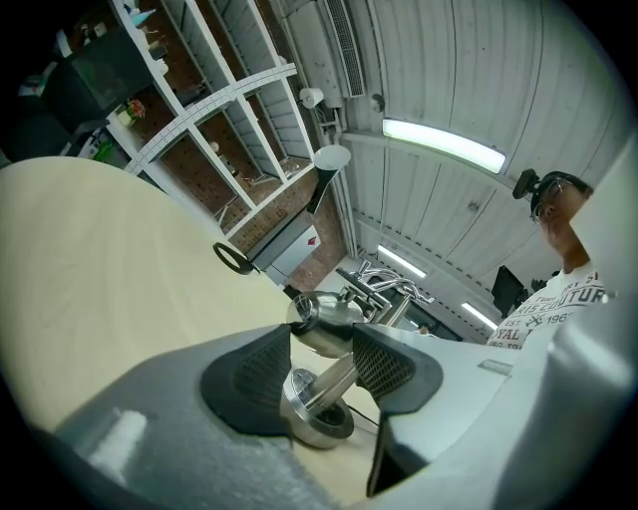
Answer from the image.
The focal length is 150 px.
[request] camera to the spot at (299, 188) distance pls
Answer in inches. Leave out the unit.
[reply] 87.9
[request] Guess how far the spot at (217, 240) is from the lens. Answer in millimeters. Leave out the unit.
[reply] 496
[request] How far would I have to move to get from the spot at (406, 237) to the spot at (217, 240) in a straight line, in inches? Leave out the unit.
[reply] 117.5
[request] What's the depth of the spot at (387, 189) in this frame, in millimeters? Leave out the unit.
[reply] 2177
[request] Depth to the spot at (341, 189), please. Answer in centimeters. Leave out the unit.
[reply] 248.6
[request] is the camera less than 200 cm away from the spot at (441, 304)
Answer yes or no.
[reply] no
